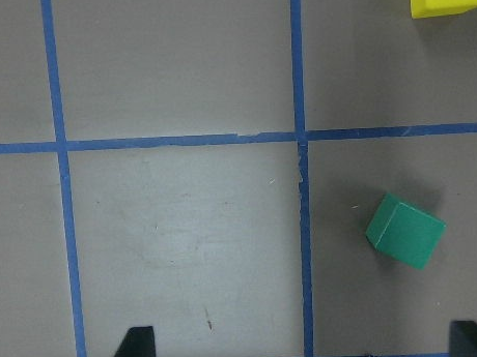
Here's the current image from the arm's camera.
- gripper aperture needed for the green cube? Tell me briefly.
- 6.3 cm
